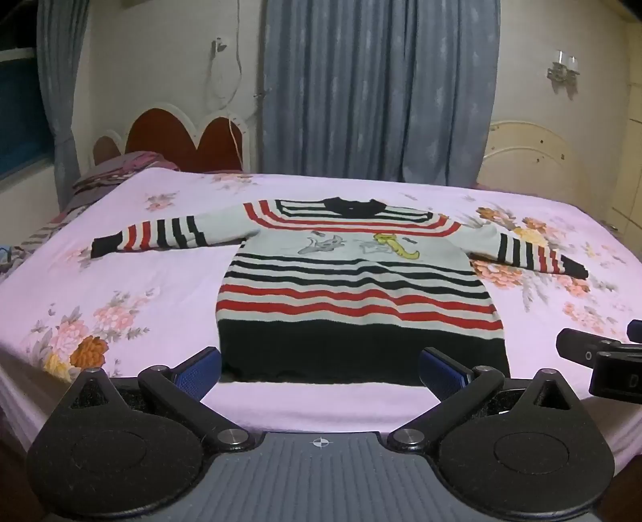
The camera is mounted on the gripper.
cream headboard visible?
Yes.
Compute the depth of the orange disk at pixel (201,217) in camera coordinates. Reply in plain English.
I can't see the orange disk here.
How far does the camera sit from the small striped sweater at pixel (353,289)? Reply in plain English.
The small striped sweater at pixel (353,289) is at a depth of 52 centimetres.
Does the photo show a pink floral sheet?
Yes.
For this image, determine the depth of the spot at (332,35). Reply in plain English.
In camera coordinates, the spot at (332,35) has a depth of 146 centimetres.
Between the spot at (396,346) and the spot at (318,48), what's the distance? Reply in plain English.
Measured in 3D, the distance from the spot at (396,346) to the spot at (318,48) is 190 centimetres.
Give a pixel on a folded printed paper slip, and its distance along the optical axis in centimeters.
The camera can't see the folded printed paper slip from here.
